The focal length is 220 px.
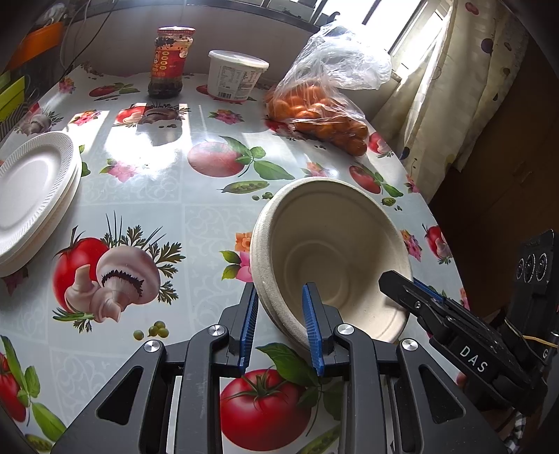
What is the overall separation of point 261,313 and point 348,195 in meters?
0.116

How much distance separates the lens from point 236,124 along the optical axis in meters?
0.298

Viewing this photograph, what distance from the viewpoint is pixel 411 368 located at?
0.171 feet

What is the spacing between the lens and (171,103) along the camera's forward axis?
283mm

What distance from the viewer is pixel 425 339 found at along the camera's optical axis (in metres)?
0.196

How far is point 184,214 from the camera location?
178mm

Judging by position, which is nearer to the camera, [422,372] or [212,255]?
[422,372]

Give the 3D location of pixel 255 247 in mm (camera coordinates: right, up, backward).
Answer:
(-12, -7, -114)

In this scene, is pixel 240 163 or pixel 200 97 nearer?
pixel 240 163

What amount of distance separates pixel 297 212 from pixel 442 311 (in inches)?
4.86

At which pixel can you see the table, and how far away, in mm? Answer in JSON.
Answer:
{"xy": [168, 196], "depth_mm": 182}

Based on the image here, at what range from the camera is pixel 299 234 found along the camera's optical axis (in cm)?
16.7

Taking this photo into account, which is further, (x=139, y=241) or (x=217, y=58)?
(x=217, y=58)

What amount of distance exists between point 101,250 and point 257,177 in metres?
0.182

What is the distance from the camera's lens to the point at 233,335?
0.078 m

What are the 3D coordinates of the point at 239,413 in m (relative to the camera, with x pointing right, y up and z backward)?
(-0.026, -0.121, -0.106)

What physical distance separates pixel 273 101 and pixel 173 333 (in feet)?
1.208

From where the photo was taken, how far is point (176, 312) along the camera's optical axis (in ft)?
0.435
